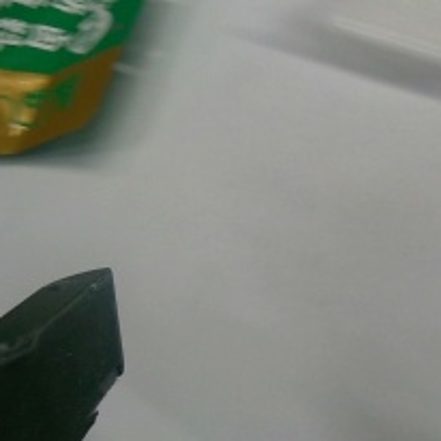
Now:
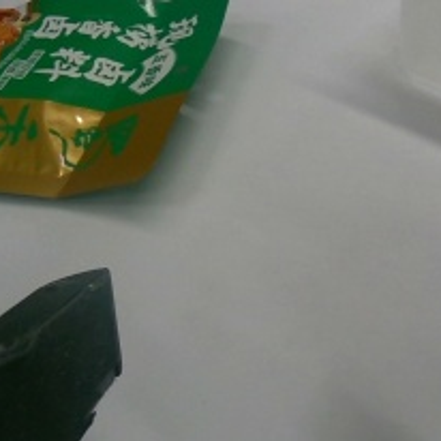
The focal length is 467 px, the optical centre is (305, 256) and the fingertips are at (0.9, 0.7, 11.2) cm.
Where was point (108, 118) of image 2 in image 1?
[53, 80]
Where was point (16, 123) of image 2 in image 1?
out of view
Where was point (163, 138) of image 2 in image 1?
[102, 88]
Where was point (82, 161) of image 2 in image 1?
[35, 120]
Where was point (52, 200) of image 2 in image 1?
[8, 156]
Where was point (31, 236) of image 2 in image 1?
out of view
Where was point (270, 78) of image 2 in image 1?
[203, 32]
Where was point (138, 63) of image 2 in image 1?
[74, 26]
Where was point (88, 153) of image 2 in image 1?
[40, 112]
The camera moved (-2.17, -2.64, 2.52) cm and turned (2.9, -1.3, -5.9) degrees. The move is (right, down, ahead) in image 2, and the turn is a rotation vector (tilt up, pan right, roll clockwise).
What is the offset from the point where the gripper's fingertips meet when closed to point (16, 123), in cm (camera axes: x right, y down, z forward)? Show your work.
Same point in image 1: out of view, so can't triangulate
Depth ≈ 23.1 cm
Right of the camera ≈ -14.5 cm
Down from the camera ≈ -6.7 cm
From the fingertips = (right, down, depth) − fingertips = (-14.5, -6.7, 23.1) − (0.9, 0.7, 11.2) = (-15.4, -7.4, 11.9) cm
Between the fingers? no
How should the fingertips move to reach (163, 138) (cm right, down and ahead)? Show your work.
Same point in image 1: (102, 88)
Lens distortion: small
Corrected for the turn = (102, 88) rotated by (-2.9, 1.3, 5.9) degrees = (134, 97)
Parallax in y = 97 − 138 = -41 px
Pixels from centre = 97 − 256 = -159 px
Depth = (focal length × move down − pixels from centre × move ahead) / parallax = (467 × (-2.64) − (-159) × 2.52) / (-41) = (-1232.88 − (-400.68)) / (-41) = -832.2 / (-41) = 20.3 cm
Right of the camera = (x − centre x) × depth / focal length = (163 − 305) × 20.3 / 467 = -6.2 cm
Down from the camera = (y − centre y) × depth / focal length = (138 − 256) × 20.3 / 467 = -5.1 cm
From the fingertips = (right, down, depth) − fingertips = (-6.2, -5.1, 20.3) − (0.9, 0.7, 11.2) = (-7.1, -5.8, 9.1) cm
Between the fingers? no
